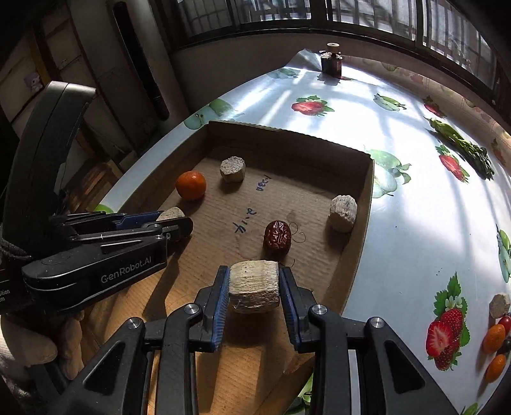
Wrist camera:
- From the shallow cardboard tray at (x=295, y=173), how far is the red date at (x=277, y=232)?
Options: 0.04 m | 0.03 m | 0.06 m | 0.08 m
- 0.08 m
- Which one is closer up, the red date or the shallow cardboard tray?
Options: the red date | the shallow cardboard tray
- the red date
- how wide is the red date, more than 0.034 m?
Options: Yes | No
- No
